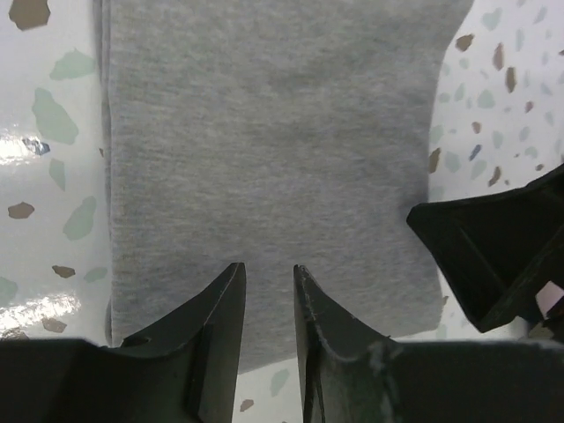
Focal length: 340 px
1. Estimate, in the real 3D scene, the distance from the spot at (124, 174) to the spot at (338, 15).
roughly 14.3 centimeters
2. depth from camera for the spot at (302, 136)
roughly 20.3 centimeters
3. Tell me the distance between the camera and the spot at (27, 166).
roughly 16.2 centimeters
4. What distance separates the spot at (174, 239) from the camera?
roughly 17.5 centimeters
